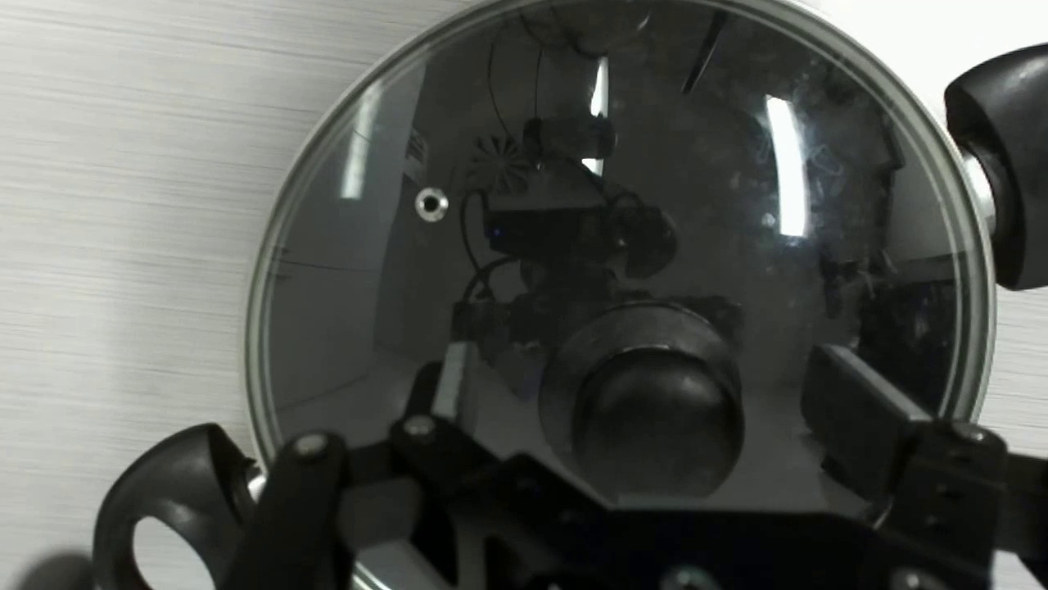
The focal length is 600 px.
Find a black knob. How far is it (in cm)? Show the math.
Pixel: (999, 95)
Edges: (996, 57), (996, 273)
Size in the image = 273 − 57 = 216 px
Real size ≈ 6.8 cm
Depth = focal length × real size ÷ size in the image = 600 × 6.8 ÷ 216 = 18.9 cm
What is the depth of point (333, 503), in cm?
9.5
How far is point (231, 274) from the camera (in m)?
0.30
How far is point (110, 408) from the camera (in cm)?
32.0
